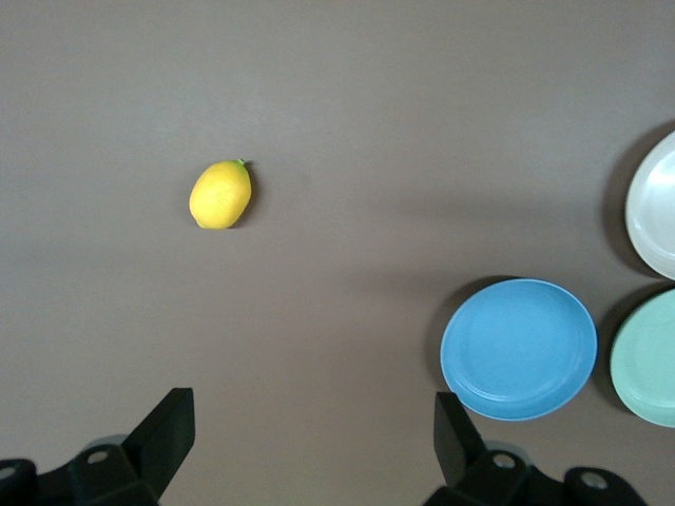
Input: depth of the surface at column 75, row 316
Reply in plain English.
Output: Seen from the camera, the surface at column 75, row 316 lies at a depth of 569 mm.
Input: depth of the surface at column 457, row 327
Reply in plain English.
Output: Seen from the camera, the surface at column 457, row 327 lies at a depth of 530 mm.
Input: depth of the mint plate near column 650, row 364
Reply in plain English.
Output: Seen from the camera, the mint plate near column 650, row 364 lies at a depth of 527 mm.
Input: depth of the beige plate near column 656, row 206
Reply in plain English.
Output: Seen from the camera, the beige plate near column 656, row 206 lies at a depth of 487 mm.
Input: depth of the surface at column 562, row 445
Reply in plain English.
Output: Seen from the camera, the surface at column 562, row 445 lies at a depth of 575 mm.
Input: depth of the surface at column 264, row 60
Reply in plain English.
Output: Seen from the camera, the surface at column 264, row 60 lies at a depth of 485 mm.
